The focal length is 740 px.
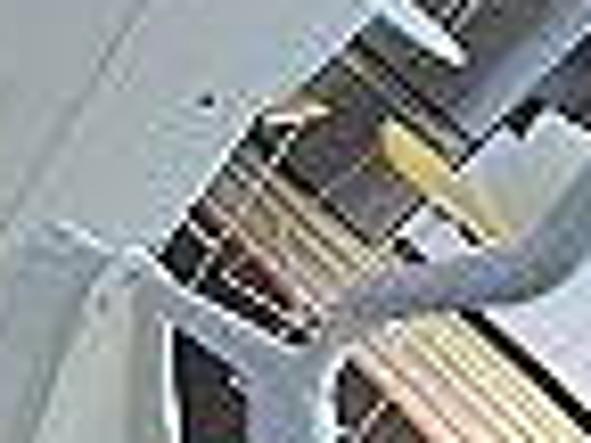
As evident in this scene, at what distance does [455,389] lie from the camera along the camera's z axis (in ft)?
11.043

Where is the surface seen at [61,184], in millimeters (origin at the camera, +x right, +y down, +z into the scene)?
(-167, -27, 515)

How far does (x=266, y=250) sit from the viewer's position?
320.5 centimetres

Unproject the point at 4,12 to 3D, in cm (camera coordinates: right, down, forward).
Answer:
(-19.4, -14.0, 48.3)

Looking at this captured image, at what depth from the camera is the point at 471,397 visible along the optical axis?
339.7cm

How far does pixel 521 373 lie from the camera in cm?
371.5

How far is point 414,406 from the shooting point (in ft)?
10.263

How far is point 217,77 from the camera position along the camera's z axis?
47.2 centimetres

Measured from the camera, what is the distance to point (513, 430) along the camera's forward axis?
3.394 m

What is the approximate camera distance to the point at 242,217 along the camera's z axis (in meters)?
3.260

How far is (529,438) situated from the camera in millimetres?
3429
